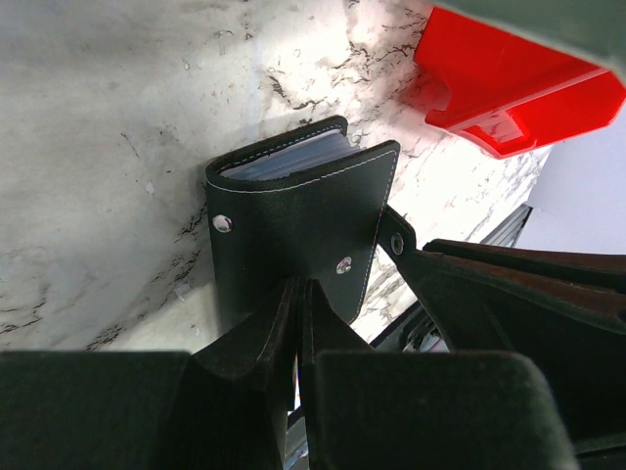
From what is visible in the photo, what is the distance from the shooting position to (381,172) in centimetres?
15.1

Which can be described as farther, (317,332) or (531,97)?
(531,97)

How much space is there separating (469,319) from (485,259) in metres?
0.025

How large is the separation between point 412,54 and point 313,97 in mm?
66

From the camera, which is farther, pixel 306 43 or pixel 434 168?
pixel 434 168

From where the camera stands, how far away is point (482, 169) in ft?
1.171

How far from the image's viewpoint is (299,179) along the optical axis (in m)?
0.121

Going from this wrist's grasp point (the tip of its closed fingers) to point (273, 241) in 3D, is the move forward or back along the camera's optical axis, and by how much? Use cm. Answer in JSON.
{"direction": "back", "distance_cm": 2.1}

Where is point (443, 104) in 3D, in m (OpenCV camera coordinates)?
(0.076, -0.080, 0.227)

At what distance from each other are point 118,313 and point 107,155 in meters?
0.054

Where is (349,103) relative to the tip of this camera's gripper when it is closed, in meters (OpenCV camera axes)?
(0.021, -0.076, 0.011)

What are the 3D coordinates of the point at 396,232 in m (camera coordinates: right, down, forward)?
(0.034, -0.003, 0.164)

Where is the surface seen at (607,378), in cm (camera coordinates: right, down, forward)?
(8.6, 4.1, 11.2)

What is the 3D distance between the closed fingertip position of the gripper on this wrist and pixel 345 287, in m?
0.036

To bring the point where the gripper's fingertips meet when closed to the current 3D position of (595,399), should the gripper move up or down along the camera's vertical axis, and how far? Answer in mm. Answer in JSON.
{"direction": "down", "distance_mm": 30}

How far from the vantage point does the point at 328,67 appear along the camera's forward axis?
14.0 cm

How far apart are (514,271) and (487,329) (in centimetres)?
2.3

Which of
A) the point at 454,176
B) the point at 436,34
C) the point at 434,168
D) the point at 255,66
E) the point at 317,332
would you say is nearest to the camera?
the point at 317,332

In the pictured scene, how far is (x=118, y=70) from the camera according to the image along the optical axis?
3.51 inches

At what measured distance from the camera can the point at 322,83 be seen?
0.142 metres

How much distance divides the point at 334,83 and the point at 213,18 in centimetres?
5.8

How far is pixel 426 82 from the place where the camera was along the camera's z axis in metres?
0.200

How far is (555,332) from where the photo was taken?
0.119 metres

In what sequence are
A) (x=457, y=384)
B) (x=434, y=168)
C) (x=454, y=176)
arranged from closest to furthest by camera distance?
1. (x=457, y=384)
2. (x=434, y=168)
3. (x=454, y=176)

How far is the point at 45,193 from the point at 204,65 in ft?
0.171

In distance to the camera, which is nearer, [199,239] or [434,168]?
[199,239]

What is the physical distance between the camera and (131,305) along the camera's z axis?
12.6 cm
